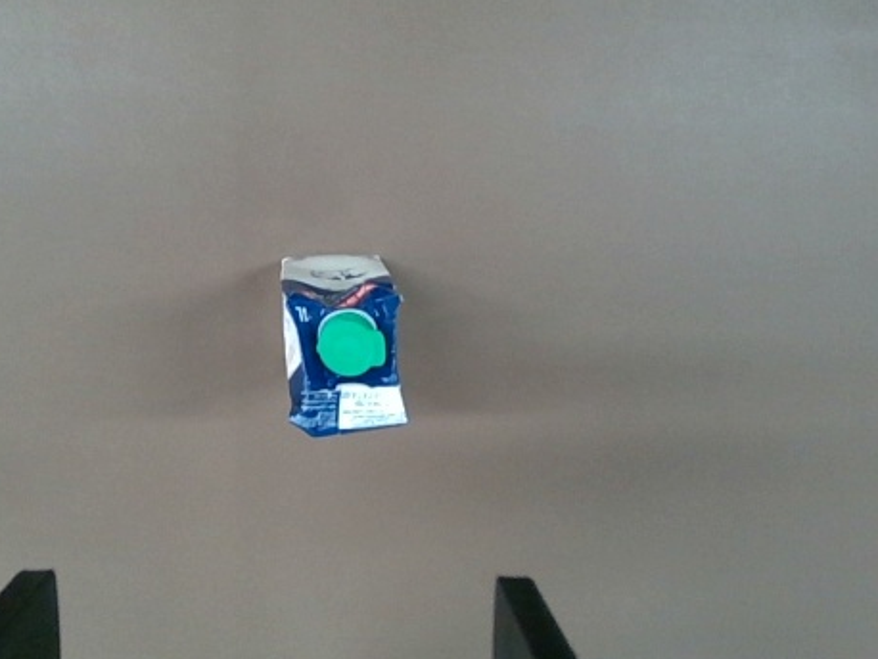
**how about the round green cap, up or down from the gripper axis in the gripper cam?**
Up

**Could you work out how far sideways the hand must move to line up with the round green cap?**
Right 2.3 centimetres

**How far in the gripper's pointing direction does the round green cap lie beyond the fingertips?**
22.2 centimetres

